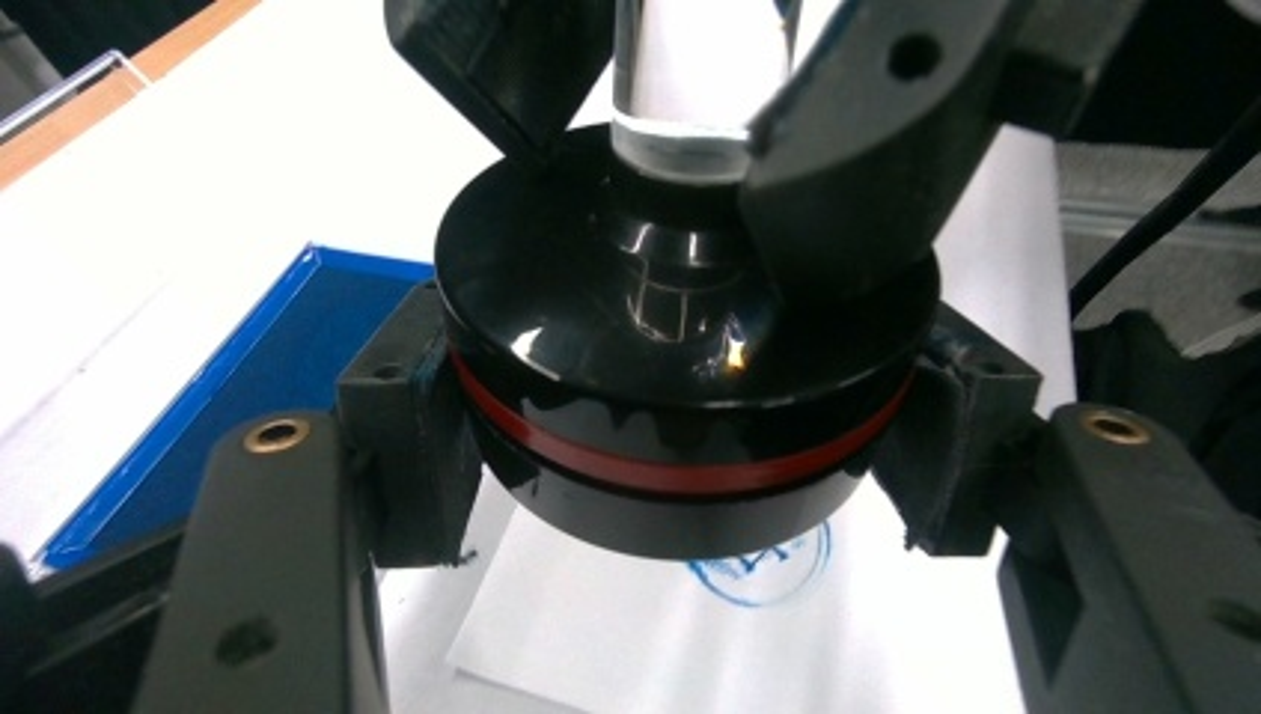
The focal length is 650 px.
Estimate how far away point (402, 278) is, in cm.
23.7
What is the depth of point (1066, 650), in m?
0.07
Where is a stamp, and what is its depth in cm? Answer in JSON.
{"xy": [759, 578], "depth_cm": 17.0}
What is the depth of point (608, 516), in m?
0.08
